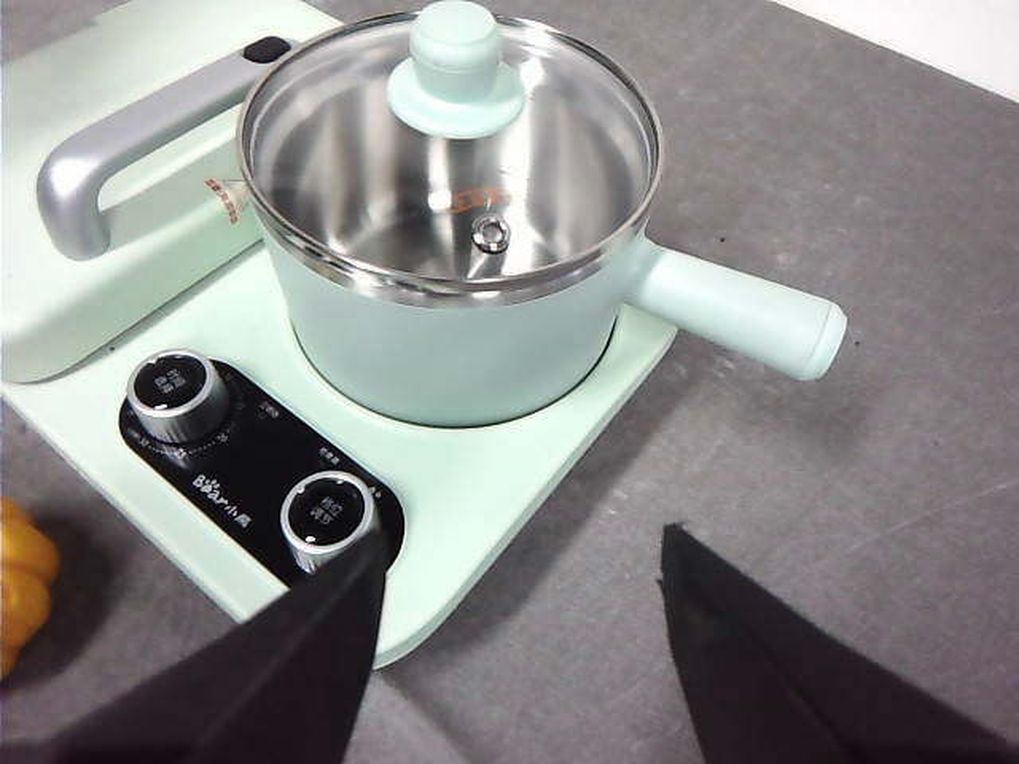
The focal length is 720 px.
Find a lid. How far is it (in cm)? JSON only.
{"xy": [312, 155], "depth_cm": 27.5}
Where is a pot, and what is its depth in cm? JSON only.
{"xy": [462, 142], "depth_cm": 26.5}
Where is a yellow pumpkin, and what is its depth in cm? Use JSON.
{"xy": [29, 561], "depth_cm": 28.0}
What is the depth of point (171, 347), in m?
0.314
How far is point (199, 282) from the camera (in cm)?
33.3
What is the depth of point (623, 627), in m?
0.315
